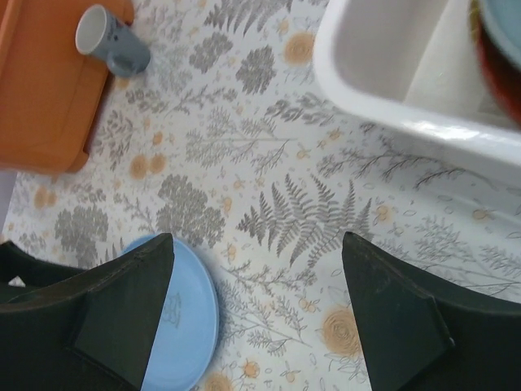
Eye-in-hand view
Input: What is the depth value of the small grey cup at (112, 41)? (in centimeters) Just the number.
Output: 43.8
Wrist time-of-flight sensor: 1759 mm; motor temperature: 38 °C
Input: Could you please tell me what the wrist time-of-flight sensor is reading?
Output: The wrist time-of-flight sensor is reading 1759 mm.
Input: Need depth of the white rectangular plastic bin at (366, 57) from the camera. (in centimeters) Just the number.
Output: 20.1
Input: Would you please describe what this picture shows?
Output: Two black gripper fingers are over a surface with a leafy botanical print, with a light blue round item, a small grey cup, an orange container and a white bin around them.
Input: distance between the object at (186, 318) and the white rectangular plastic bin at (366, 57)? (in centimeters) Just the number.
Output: 35.0
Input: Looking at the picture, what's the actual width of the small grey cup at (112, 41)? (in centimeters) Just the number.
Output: 6.3
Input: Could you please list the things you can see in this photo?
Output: Grey cup, orange container, white bin, light blue round item, patterned tablecloth, black gripper fingers.
